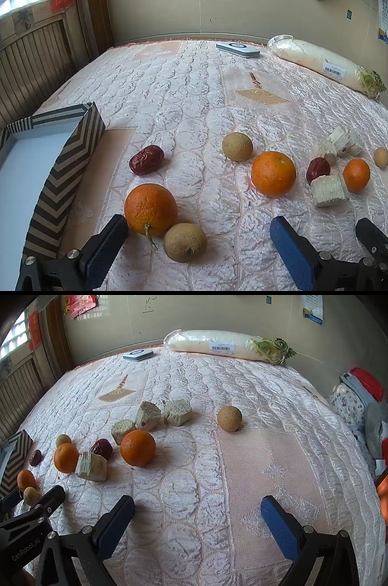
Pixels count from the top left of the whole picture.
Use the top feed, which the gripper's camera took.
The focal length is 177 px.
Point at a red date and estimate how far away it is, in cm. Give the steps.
Position in the image: (146, 163)
Endpoints: (132, 171), (163, 150)
Span in pixels = √((163 − 132)² + (171 − 150)²) = 37 px
Actual span ≈ 2.9 cm
Depth = focal length × actual span / span in pixels = 177 × 2.9 / 37 = 13.9 cm
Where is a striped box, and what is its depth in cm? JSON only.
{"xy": [66, 167], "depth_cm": 11.2}
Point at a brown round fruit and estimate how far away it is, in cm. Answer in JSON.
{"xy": [185, 242], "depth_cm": 8.8}
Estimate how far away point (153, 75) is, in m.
0.251
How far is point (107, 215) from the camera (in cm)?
11.6
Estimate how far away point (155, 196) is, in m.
0.095
